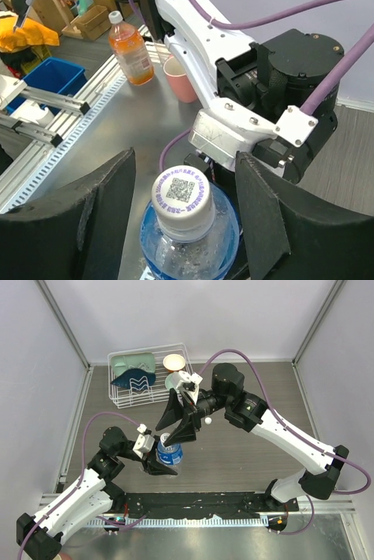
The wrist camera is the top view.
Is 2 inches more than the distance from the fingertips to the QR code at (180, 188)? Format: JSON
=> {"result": true}
